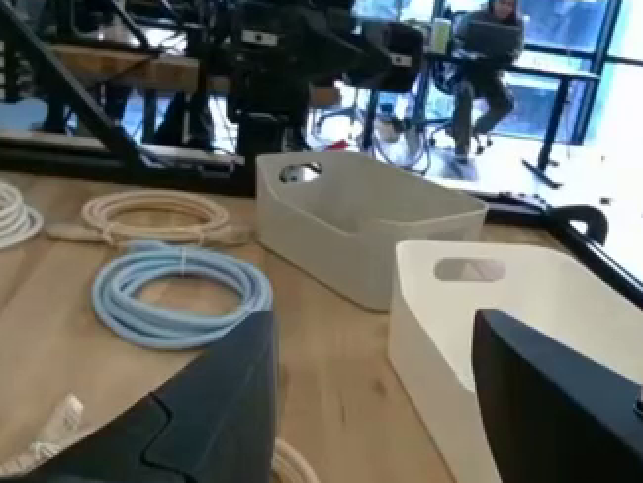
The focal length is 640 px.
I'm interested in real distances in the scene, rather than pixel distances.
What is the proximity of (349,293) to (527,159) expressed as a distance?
449.2cm

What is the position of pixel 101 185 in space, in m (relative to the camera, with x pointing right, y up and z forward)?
(-0.246, 0.063, 0.726)

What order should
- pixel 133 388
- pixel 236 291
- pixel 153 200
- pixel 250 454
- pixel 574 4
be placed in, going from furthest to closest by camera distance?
1. pixel 574 4
2. pixel 153 200
3. pixel 236 291
4. pixel 133 388
5. pixel 250 454

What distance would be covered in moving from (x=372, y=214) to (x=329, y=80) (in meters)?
0.156

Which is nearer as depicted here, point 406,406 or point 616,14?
point 406,406

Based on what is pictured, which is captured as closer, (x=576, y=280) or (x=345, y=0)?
(x=576, y=280)

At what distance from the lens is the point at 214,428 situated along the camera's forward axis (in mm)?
67

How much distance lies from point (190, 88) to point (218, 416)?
1.743 metres

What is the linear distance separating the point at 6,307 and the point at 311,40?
328mm

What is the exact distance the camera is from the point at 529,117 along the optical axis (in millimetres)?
4651

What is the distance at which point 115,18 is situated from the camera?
1990 mm

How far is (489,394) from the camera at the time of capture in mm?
108

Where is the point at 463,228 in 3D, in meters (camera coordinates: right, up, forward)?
(0.123, 0.011, 0.557)

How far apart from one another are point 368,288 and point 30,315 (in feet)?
0.831

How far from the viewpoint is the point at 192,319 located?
16.87 inches

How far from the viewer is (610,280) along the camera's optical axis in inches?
25.94

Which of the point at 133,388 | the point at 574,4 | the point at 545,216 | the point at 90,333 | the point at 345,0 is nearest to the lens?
the point at 133,388

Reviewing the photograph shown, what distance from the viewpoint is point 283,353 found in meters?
0.451

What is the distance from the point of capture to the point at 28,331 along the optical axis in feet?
1.413

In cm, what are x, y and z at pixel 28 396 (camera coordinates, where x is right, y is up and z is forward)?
(-16.8, -8.9, 37.1)

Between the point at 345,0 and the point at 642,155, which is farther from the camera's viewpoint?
the point at 642,155

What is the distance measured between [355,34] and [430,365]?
0.328m

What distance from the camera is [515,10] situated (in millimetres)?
4029
